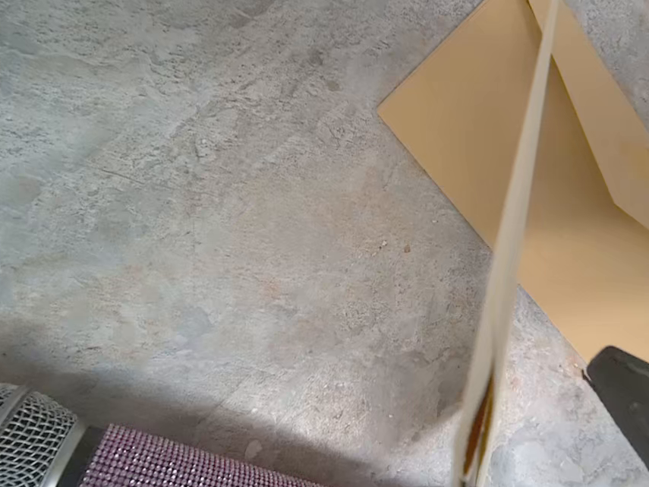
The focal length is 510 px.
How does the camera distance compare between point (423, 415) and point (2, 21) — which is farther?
point (423, 415)

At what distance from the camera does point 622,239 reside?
0.26 m

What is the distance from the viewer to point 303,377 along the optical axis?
0.26 meters

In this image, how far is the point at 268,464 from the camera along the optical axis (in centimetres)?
26.1

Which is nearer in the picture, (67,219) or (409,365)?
(67,219)

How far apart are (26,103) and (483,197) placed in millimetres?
192

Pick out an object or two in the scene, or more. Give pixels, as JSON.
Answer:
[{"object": "tan envelope", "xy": [534, 151]}]

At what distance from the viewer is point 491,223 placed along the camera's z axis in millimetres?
250

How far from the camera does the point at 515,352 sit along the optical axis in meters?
0.27

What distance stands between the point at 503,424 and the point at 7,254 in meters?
0.24

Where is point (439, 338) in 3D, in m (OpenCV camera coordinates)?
(0.061, 0.046, 0.259)

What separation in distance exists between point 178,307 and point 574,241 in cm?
19.8

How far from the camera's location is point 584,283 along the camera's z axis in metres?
0.26

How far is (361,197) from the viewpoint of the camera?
24.3 centimetres

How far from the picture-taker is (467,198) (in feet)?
0.81

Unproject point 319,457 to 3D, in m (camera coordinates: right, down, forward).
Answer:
(0.001, 0.098, 0.264)

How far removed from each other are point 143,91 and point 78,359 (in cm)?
10.7

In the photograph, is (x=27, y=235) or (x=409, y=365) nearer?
(x=27, y=235)
